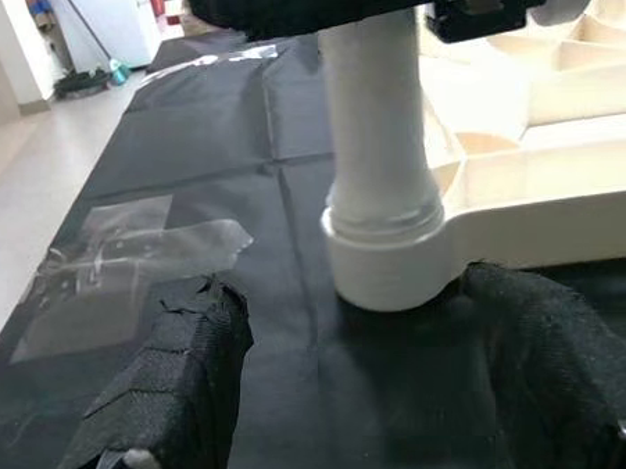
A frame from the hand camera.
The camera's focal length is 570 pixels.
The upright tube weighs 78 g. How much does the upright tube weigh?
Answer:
The upright tube weighs 78 g.
Can you tell how far the socket near (386, 244) is from the camera?
Answer:
234 millimeters.
Please estimate how far the point at (115, 225) lies from the point at (561, 268).
Answer:
252 millimeters.
Say the depth of the point at (188, 307).
Answer:
88 millimeters.
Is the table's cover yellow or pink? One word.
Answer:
Black
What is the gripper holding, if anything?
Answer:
It doesn't appear to be holding anything, as its fingers are apart.
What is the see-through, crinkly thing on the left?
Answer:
Clear plastic wrapper
If you stretched a string from the point at (572, 371) straight to the socket near (386, 244), how long would it be?
Answer:
167 millimeters.
